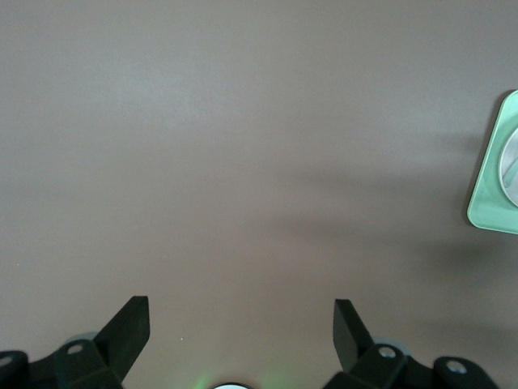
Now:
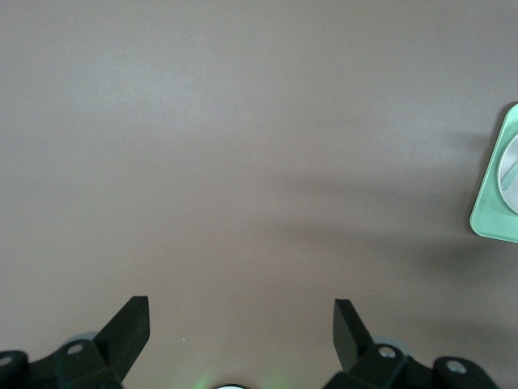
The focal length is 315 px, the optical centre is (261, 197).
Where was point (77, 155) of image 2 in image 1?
[67, 157]
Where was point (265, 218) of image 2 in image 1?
[259, 215]
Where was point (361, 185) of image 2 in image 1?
[356, 179]
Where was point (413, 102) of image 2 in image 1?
[407, 93]
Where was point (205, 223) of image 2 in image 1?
[199, 222]
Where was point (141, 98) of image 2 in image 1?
[129, 98]
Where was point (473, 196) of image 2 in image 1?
[471, 187]
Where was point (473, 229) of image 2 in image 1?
[471, 221]
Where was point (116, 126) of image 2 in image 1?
[105, 126]
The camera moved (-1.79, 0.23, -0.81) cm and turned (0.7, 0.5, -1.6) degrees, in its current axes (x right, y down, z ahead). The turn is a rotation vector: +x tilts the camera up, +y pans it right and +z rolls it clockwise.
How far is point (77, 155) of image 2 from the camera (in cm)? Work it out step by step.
In image 1: (67, 157)
Lens distortion: small
Without the rotation = (67, 157) rotated by (-0.7, -0.5, 1.6) degrees = (65, 155)
Shift in x = 65 - 77 = -12 px
Pixels from centre = 65 - 261 = -196 px
Depth = (focal length * move right - pixels from centre * move ahead) / shift = (315 * (-1.79) - (-196) * (-0.81)) / (-12) = (-563.85 - 158.76) / (-12) = -722.61 / (-12) = 60.2 cm
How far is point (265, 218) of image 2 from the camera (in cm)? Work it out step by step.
In image 1: (259, 215)
Lens distortion: small
Without the rotation = (259, 215) rotated by (-0.7, -0.5, 1.6) degrees = (256, 219)
Shift in x = 256 - 265 = -9 px, too small to triangulate
Depth ~ 62.9 cm
